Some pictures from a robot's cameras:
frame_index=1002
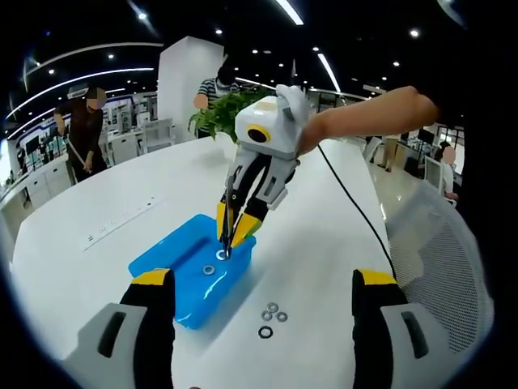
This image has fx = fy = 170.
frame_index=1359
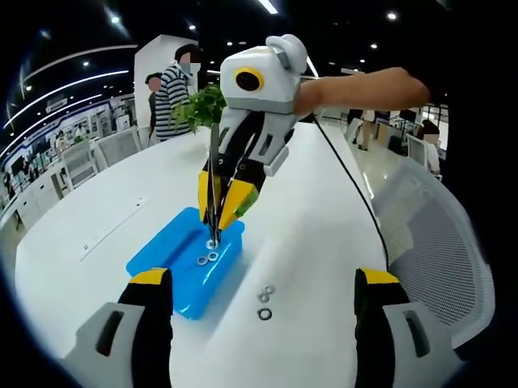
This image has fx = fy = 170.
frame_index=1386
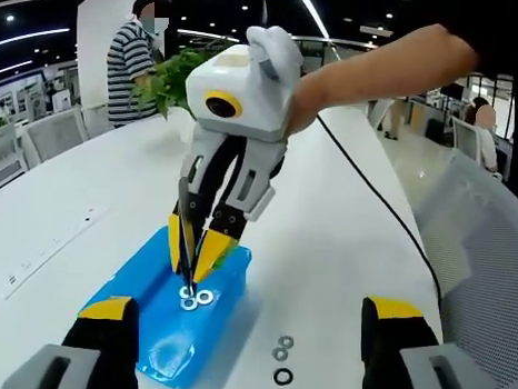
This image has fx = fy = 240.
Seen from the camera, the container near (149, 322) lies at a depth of 21cm.
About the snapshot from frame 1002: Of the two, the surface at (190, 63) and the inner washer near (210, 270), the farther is the surface at (190, 63).
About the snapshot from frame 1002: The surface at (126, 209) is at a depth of 36cm.
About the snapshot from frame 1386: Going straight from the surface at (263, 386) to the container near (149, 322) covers 14cm.
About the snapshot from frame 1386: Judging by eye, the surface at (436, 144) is 397cm from the camera.
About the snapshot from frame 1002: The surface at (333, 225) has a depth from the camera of 37cm.
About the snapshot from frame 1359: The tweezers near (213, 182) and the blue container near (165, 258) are 19cm apart.
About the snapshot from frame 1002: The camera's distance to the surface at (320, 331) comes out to 16cm.
